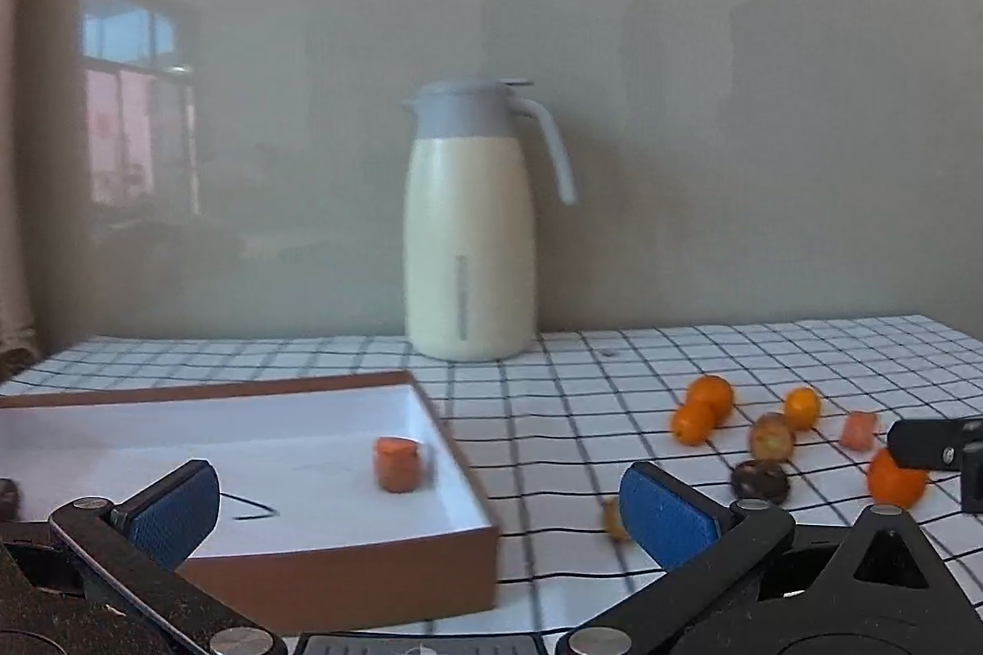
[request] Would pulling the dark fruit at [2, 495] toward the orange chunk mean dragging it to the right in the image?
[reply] yes
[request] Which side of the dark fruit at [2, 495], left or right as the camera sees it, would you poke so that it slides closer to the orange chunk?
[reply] left
